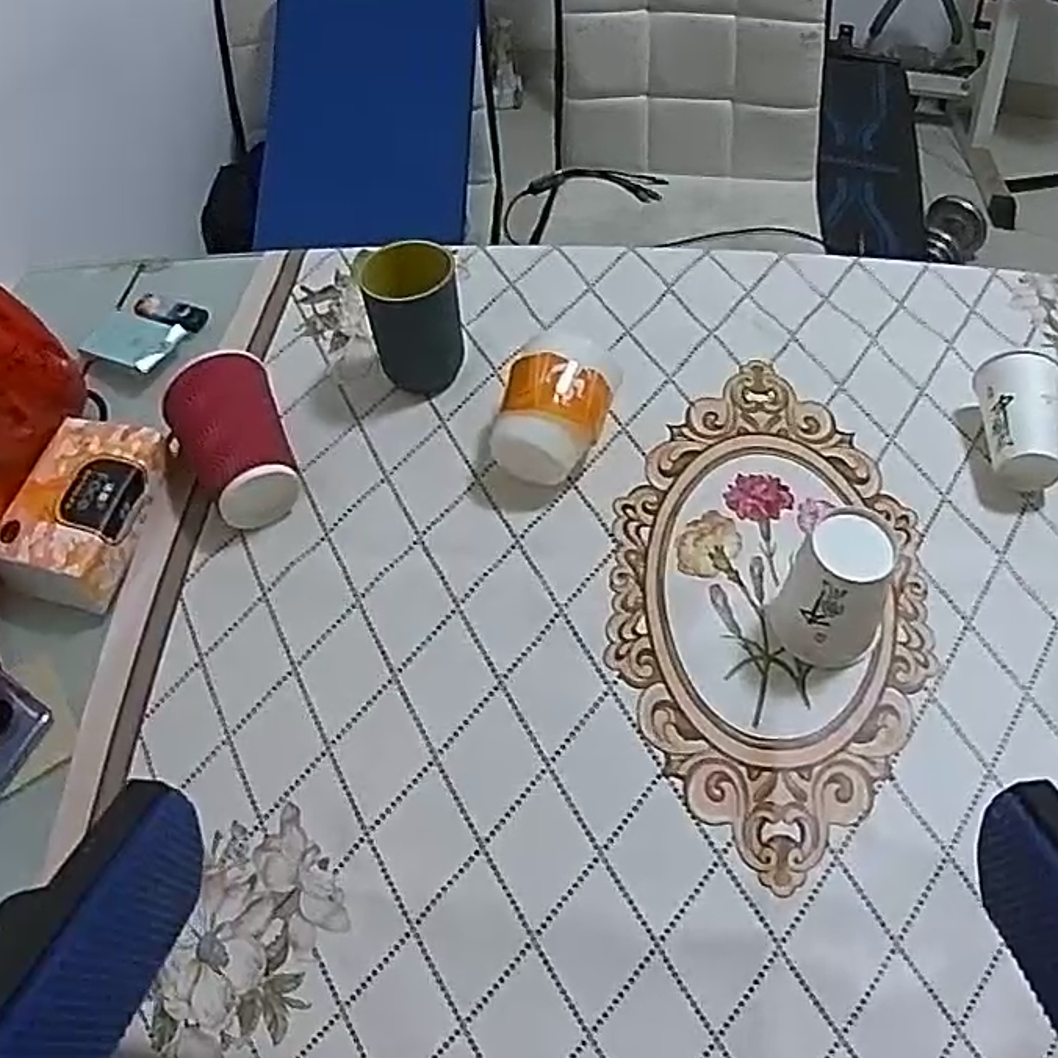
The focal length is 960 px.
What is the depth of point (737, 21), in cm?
126.3
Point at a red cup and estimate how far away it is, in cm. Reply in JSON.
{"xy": [226, 413], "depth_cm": 64.2}
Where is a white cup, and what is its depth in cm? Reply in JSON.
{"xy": [1016, 385], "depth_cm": 65.7}
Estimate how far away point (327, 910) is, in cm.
50.0
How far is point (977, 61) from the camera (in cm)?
216.7
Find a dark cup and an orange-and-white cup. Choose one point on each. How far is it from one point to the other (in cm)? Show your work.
Dark cup: at (407, 287), depth: about 70.4 cm
Orange-and-white cup: at (556, 393), depth: about 64.8 cm
Difference across the image: about 14.5 cm
Depth difference = 70.4 - 64.8 = 5.6 cm
Straight-line distance = sqrt(difference across the image^2 + depth difference^2) = sqrt(14.5^2 + 5.6^2) = 15.5 cm
